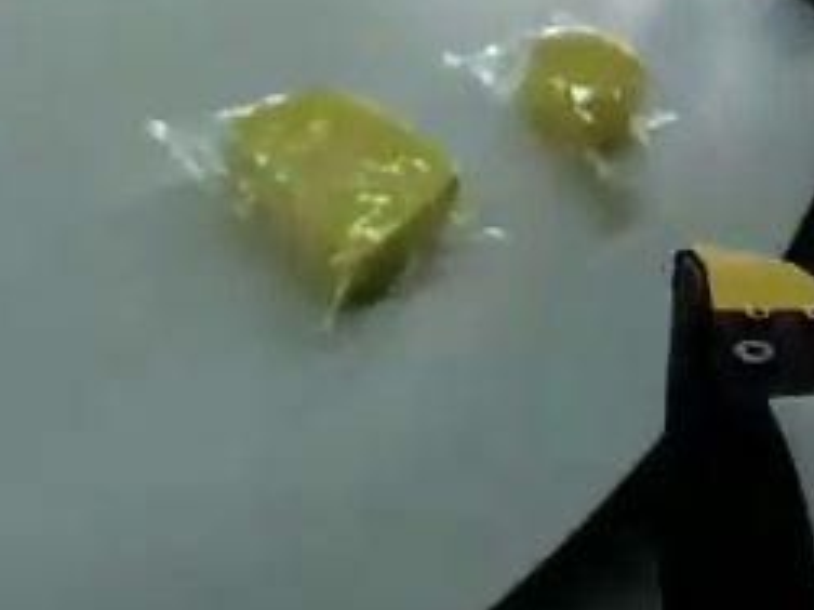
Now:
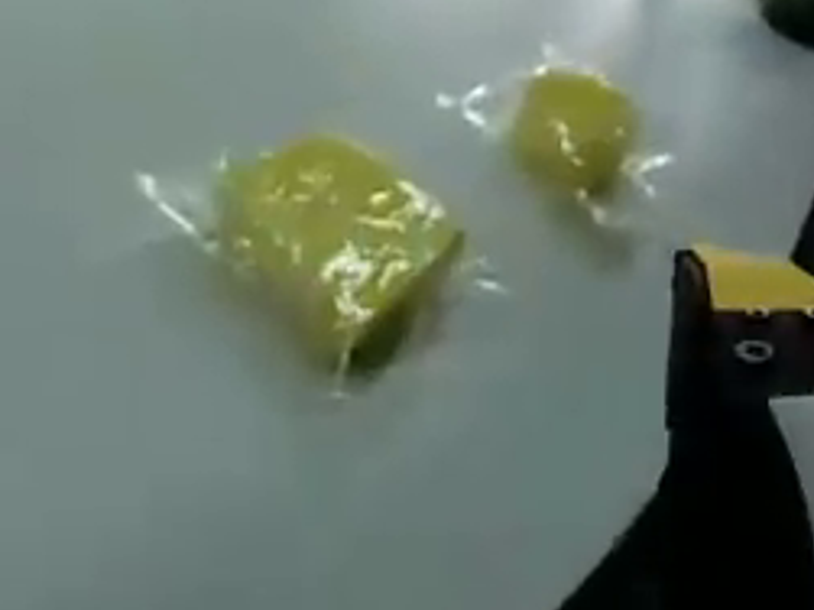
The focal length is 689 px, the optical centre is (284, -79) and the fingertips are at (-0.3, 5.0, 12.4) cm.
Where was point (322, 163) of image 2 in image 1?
[322, 113]
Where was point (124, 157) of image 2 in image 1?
[140, 111]
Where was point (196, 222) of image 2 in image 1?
[205, 167]
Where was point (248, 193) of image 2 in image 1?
[251, 140]
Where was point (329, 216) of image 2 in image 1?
[330, 161]
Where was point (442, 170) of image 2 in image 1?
[449, 126]
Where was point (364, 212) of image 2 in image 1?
[364, 158]
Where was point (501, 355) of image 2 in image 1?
[500, 296]
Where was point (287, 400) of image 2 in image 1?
[286, 336]
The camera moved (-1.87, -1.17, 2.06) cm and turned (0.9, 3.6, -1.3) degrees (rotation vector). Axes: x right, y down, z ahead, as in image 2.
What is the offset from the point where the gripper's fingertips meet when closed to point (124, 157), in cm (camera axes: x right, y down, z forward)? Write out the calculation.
Match in image 1: (140, 111)
Lens distortion: too large to triangulate
Estimated depth ≈ 31.2 cm
Right of the camera ≈ -7.7 cm
Down from the camera ≈ 11.4 cm
Offset = (right, down, depth) − fingertips = (-7.7, 11.4, 31.2) − (-0.3, 5.0, 12.4) = (-7.4, 6.4, 18.8) cm
Would closing now pinch that exact spot? no
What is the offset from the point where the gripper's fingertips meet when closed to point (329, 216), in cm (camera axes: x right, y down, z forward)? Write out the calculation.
Match in image 1: (330, 161)
Lens distortion: large, but it mostly cancels out here
Corrected for the turn = (330, 161) rotated by (-0.9, -3.6, 1.3) degrees = (281, 173)
Shift in x = 281 − 329 = -48 px
Pixels from centre = 281 − 284 = -3 px
Depth = (focal length × move right − pixels from centre × move ahead) ÷ shift = (689 × (-1.87) − (-3) × 2.06) ÷ (-48) = (-1288.43 − (-6.18)) ÷ (-48) = -1282.25 ÷ (-48) = 26.7 cm
Right of the camera ≈ 1.9 cm
Down from the camera ≈ 12.2 cm
Offset = (right, down, depth) − fingertips = (1.9, 12.2, 26.7) − (-0.3, 5.0, 12.4) = (2.2, 7.2, 14.3) cm
Would closing now pinch that exact spot? no
